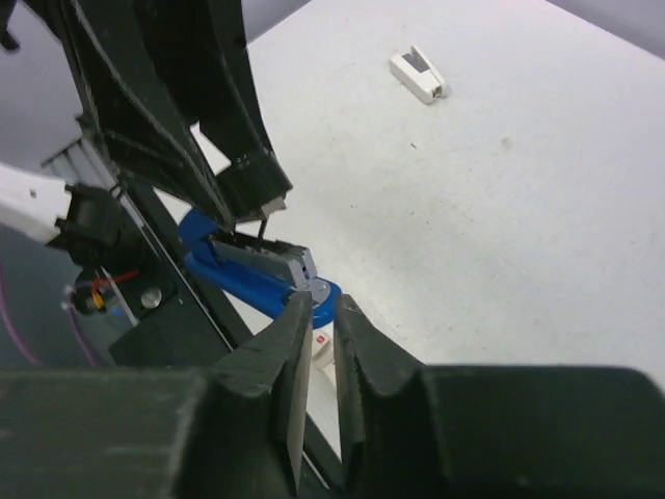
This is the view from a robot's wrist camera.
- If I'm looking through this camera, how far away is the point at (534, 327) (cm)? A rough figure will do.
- 47 cm
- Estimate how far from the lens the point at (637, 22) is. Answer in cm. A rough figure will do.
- 59 cm
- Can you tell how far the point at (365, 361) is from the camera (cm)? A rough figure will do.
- 8 cm
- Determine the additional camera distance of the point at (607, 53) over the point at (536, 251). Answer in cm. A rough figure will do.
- 9 cm
